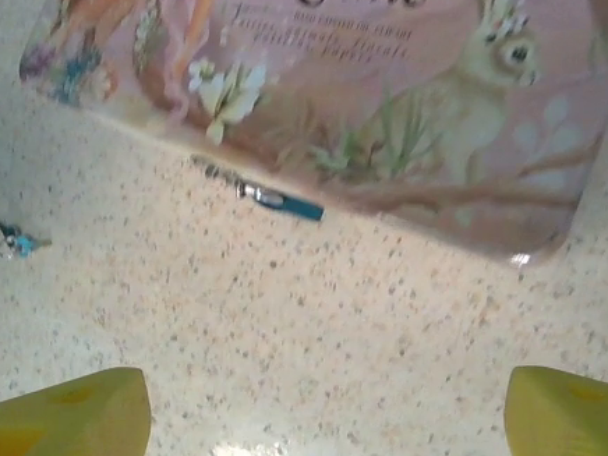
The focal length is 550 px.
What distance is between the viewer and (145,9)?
0.223 metres

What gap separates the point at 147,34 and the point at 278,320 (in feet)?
0.474

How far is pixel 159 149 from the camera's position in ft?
1.056

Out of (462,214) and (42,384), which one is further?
(42,384)

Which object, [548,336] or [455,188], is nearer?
[455,188]

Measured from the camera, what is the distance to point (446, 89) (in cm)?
16.1

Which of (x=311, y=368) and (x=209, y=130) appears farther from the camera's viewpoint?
(x=311, y=368)

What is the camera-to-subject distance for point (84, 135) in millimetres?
352

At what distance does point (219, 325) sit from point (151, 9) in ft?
0.513

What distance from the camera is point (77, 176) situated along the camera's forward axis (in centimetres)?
35.0

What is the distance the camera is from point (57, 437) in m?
0.071

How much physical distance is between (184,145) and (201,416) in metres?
0.150

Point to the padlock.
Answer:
(280, 200)

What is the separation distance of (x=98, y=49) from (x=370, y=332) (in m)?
0.172

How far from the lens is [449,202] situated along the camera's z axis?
0.156 meters

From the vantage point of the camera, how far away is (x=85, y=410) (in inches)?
3.06

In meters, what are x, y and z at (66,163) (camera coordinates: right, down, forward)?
(-0.155, -0.042, 0.356)

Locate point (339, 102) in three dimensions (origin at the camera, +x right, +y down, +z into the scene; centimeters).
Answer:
(1.2, -4.1, 17.7)
